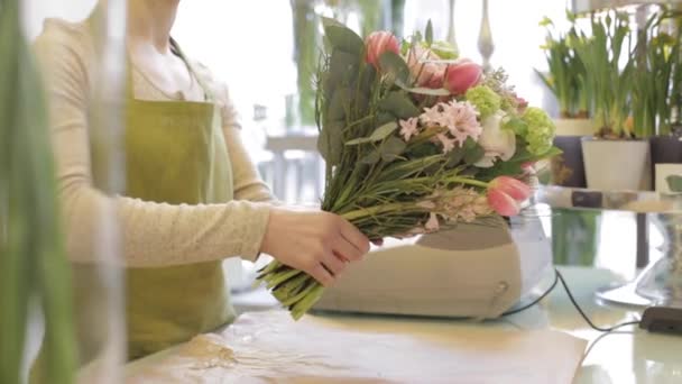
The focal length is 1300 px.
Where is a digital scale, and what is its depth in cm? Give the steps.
Location: (447, 273)
Edge pixels: (314, 307), (550, 253)
Apparent size = √((550 - 314)² + (307 - 253)²) = 242 px
Actual size ≈ 37.4 cm
Depth = focal length · actual size / apparent size = 1300 · 37.4 / 242 = 200.9 cm
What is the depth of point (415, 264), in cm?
202.4
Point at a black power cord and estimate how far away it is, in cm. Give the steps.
Location: (574, 304)
Edge pixels: (503, 313), (637, 323)
Apparent size = √((637 - 503)² + (323 - 313)²) = 134 px
Actual size ≈ 23.4 cm
Depth = focal length · actual size / apparent size = 1300 · 23.4 / 134 = 227.0 cm
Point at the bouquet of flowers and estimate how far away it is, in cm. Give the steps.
Location: (413, 143)
Edge pixels: (258, 277), (505, 82)
Apparent size = √((505 - 258)² + (277 - 82)²) = 315 px
Actual size ≈ 39.6 cm
Depth = focal length · actual size / apparent size = 1300 · 39.6 / 315 = 163.4 cm
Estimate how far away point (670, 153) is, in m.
2.125
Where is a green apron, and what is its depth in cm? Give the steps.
Location: (176, 179)
Edge pixels: (172, 345), (176, 46)
Apparent size = √((176 - 172)² + (345 - 46)²) = 299 px
Actual size ≈ 43.5 cm
Depth = focal length · actual size / apparent size = 1300 · 43.5 / 299 = 189.1 cm
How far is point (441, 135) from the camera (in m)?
1.601
